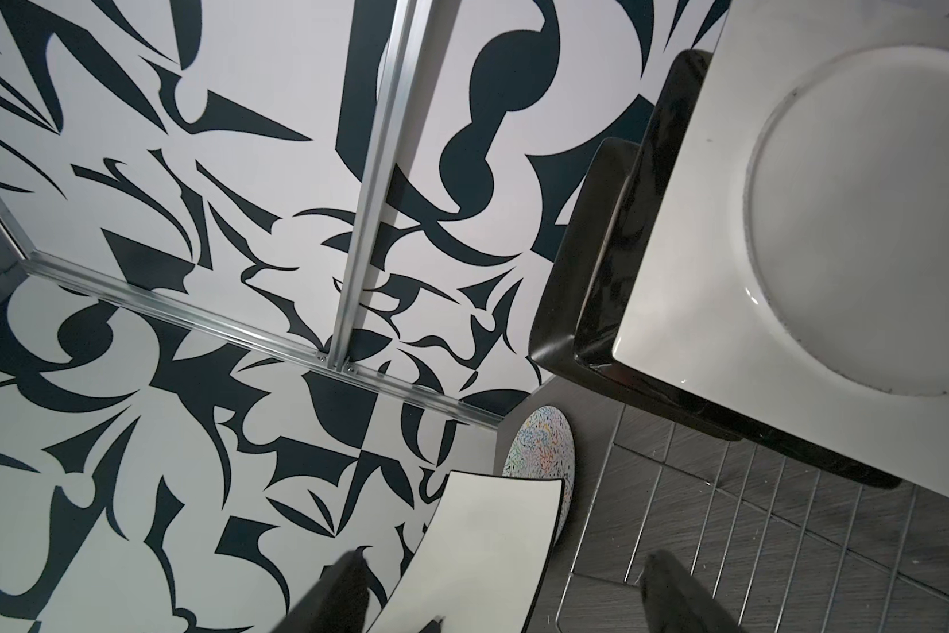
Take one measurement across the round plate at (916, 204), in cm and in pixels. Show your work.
Physical span ~ 15.5 cm
Opposite edges: (913, 46), (913, 394)
Span in the image = 394 - 46 = 348 px
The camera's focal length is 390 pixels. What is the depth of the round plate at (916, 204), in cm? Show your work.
Distance = focal length * physical span / span in the image = 390 * 15.5 / 348 = 17.4 cm
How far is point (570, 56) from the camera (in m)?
0.389
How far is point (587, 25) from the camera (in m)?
0.368
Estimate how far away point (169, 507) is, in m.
0.639
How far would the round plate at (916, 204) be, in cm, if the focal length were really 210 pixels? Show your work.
Distance = focal length * physical span / span in the image = 210 * 15.5 / 348 = 9.4 cm
